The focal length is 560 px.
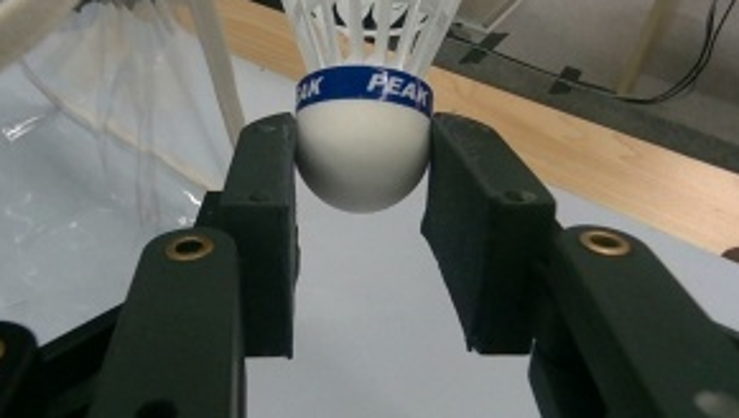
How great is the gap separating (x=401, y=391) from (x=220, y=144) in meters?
0.192

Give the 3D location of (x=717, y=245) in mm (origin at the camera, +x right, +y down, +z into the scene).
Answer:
(206, 21, 349)

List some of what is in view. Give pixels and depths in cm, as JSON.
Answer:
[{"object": "white shuttlecock", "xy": [363, 59], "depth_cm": 10.2}]

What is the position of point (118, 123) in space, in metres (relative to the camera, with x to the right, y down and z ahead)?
(-0.170, -0.058, 0.358)

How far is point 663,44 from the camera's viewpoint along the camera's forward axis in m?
1.691

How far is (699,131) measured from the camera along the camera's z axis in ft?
4.802

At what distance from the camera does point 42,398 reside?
2.39 inches

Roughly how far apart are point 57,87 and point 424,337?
0.289m

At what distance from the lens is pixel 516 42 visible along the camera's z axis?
1717mm

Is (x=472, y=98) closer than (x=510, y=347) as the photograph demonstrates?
No

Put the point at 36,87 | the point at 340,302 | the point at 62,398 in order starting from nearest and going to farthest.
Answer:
the point at 62,398
the point at 340,302
the point at 36,87

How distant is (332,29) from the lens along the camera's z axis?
0.101 meters

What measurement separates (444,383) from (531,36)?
1.668m

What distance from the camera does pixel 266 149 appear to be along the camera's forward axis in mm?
93

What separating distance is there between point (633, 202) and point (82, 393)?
1.202 ft

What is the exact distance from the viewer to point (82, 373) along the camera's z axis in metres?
0.067

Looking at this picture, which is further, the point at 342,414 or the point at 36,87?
the point at 36,87

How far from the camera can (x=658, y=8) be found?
1348 mm
